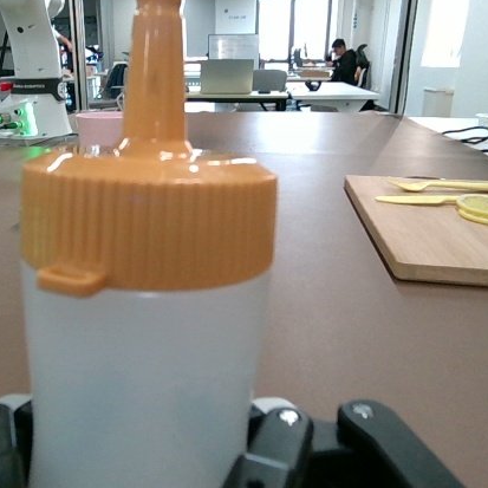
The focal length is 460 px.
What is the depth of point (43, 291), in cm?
8.4
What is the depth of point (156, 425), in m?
0.086
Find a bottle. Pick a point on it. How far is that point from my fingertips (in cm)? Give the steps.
Where the fingertips would meet: pixel (153, 372), depth ≈ 16.4 cm
Bottle: pixel (148, 233), depth ≈ 7.8 cm
Forward = object depth - fingertip depth = 7.8 - 16.4 = -8.6 cm
Right of the fingertips ≈ 0.5 cm
Down from the fingertips ≈ -5.5 cm
Distance = √(forward² + right² + down²) = √((-8.6)² + 0.5² + (-5.5)²) = 10.2 cm
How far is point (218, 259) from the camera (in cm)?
8.1
